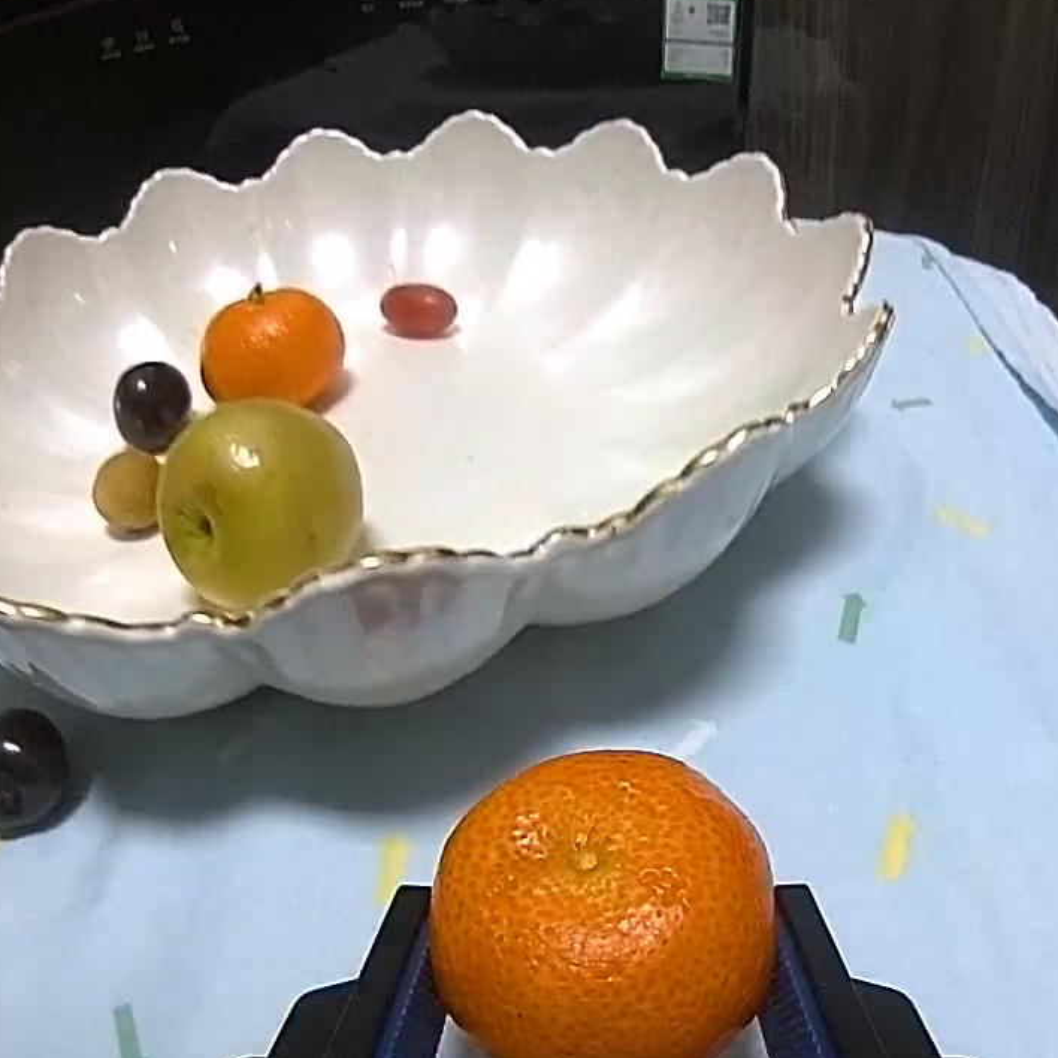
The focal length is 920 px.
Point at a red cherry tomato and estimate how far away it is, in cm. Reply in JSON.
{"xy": [417, 308], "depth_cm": 29.5}
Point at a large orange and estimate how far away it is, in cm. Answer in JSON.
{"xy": [599, 901], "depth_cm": 9.6}
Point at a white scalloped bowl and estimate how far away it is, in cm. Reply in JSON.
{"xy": [658, 348], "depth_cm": 27.6}
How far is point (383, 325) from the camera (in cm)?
30.9
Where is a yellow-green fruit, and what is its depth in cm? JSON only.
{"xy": [259, 498], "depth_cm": 18.0}
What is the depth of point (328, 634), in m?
0.132
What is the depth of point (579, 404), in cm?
27.0
